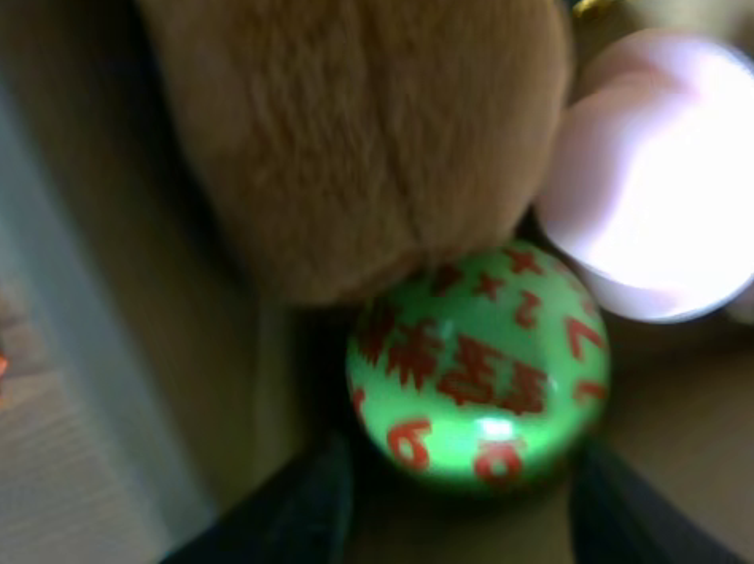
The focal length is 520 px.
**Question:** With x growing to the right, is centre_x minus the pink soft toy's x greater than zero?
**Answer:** no

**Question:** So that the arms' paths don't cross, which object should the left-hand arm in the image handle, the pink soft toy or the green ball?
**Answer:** the green ball

